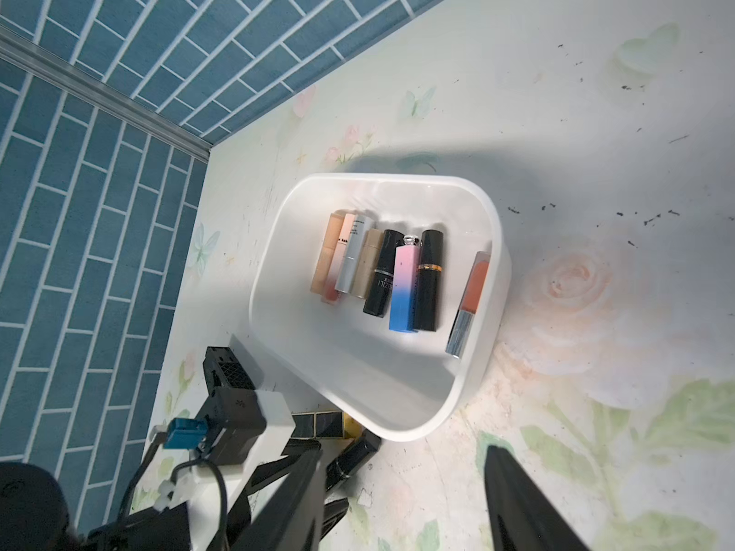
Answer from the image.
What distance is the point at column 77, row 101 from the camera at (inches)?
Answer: 24.1 inches
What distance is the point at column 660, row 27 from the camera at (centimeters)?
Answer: 20.3 centimeters
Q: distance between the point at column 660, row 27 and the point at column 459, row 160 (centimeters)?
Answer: 15.7 centimeters
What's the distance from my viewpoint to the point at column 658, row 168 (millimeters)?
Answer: 184 millimeters
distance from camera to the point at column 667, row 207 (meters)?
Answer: 0.176 meters
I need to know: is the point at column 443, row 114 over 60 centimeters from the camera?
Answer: No
